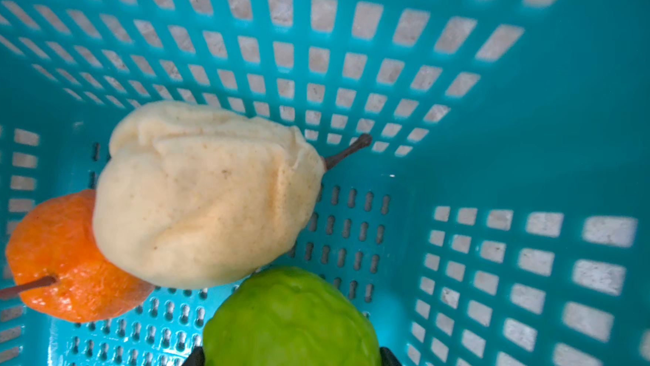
For a loop over y counting up from 0 in top-left-origin pixel coordinates, which is reached first, the pale pear at x=202, y=196 or the green fruit at x=290, y=338?
The pale pear.

If a curtain were drawn across the photo starting from the left edge, would the pale pear at x=202, y=196 be hidden before the centre is?
Yes.

If the photo were rotated 180 degrees, which side would the pale pear at x=202, y=196 end up on, left or right?
Right.

